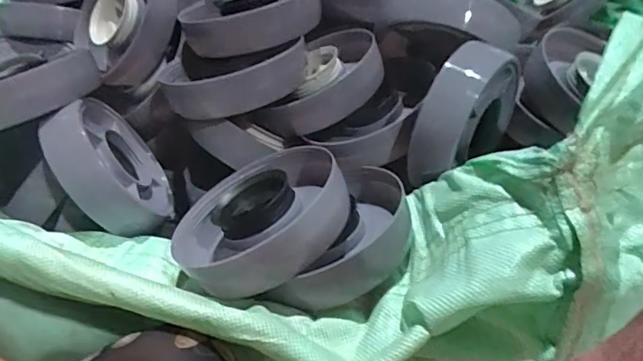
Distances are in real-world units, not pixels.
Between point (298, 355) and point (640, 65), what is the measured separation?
0.31 metres

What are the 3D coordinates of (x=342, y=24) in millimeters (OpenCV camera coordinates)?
(25, -183, 602)

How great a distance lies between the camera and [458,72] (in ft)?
1.46

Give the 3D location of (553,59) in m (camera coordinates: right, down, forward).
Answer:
(0.260, -0.135, 0.574)

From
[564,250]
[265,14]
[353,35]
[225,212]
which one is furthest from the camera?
[353,35]

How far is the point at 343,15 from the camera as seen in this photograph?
1.965ft

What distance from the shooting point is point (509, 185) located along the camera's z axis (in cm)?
38.5

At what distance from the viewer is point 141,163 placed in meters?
0.60

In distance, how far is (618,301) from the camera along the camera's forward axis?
0.34 m

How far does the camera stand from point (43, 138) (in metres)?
0.51

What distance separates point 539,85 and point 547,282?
33.3 centimetres

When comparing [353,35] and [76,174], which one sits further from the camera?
[353,35]

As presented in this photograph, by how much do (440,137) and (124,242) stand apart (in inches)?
12.83

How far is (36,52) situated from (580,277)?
0.68 metres

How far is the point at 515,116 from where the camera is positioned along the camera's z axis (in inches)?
22.12

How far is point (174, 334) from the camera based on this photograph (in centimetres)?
36.8

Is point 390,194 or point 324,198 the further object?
point 390,194

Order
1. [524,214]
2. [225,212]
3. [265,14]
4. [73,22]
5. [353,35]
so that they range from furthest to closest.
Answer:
[73,22] → [353,35] → [265,14] → [225,212] → [524,214]

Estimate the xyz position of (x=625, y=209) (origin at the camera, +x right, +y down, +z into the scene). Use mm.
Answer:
(219, 21, 367)

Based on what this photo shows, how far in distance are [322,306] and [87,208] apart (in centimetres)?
25.6

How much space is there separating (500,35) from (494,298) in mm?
320

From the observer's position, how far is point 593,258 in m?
0.32

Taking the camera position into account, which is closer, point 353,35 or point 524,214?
point 524,214
